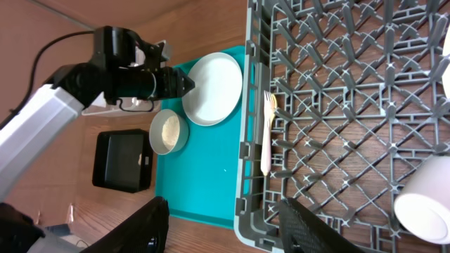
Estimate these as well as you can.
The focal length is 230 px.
[request] Let me know the depth of the white cup near <422, 200>. I need it in centimeters.
[reply] 24 centimetres
[request] In which lateral direction, left or right, does the white cup near <422, 200> sit relative to the gripper?
[reply] right
